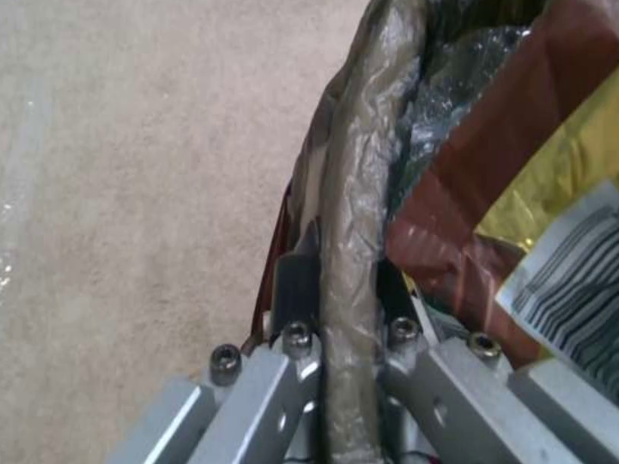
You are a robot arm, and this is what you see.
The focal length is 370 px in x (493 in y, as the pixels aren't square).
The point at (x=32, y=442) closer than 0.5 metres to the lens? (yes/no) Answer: Yes
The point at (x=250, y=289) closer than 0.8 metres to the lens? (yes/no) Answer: Yes
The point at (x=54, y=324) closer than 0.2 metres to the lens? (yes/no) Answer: No
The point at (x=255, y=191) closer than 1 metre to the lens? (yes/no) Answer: Yes
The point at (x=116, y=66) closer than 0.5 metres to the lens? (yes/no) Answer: No
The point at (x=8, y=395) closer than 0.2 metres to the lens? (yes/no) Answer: No
